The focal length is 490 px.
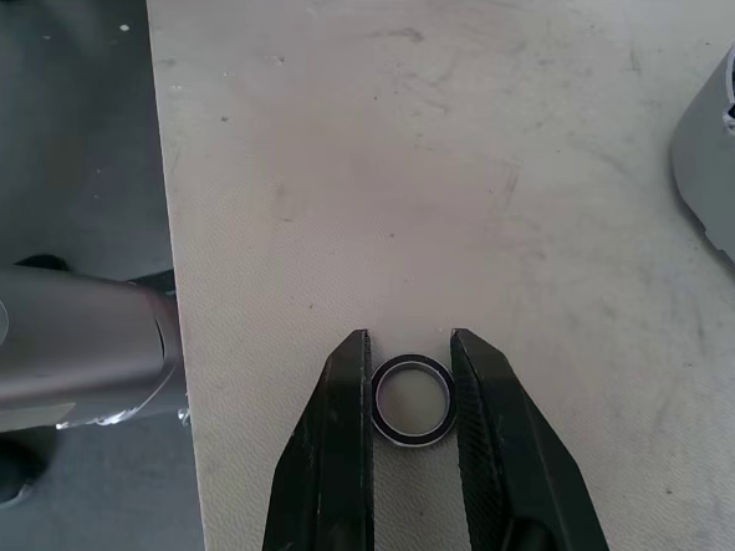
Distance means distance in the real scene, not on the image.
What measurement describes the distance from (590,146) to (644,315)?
0.05 metres

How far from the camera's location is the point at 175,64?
0.16m

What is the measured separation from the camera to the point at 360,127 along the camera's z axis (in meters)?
0.14

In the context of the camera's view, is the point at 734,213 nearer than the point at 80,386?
Yes

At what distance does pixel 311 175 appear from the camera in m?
0.14

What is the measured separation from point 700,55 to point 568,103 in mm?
52

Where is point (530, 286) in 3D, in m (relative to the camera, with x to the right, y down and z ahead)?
(0.038, 0.003, 0.117)

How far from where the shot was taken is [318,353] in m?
0.11

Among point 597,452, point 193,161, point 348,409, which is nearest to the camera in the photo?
point 348,409

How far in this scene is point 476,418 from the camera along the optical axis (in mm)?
77

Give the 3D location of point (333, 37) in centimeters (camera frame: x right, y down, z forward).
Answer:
(-1.1, -8.0, 16.4)

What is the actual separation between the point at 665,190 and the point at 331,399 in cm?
10.9

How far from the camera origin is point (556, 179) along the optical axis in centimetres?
13.3

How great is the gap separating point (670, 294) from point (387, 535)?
85mm

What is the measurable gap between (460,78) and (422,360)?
0.09 m

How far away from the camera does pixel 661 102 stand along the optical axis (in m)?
0.15

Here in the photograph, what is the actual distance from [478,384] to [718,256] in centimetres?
8.2

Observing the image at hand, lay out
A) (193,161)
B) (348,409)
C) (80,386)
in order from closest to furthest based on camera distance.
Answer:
(348,409) → (193,161) → (80,386)

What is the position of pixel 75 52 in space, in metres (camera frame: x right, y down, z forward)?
(-0.602, -0.459, 0.984)

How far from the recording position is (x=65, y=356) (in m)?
0.25

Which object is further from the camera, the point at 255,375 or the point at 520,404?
the point at 255,375

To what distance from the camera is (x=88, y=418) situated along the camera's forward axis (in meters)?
0.29

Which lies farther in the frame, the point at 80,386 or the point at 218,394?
the point at 80,386
